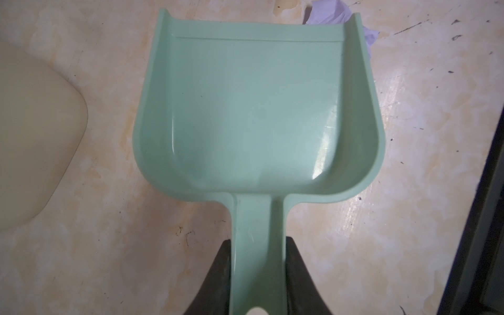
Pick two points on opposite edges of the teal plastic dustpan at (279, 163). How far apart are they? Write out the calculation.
Real span ~ 12.6 cm
Endpoints: (136, 160), (380, 166)
Apparent span = sqrt((380 - 136)**2 + (166 - 160)**2) = 244 px
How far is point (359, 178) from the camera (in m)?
0.093
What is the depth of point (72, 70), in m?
0.224
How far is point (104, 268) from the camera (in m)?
0.198
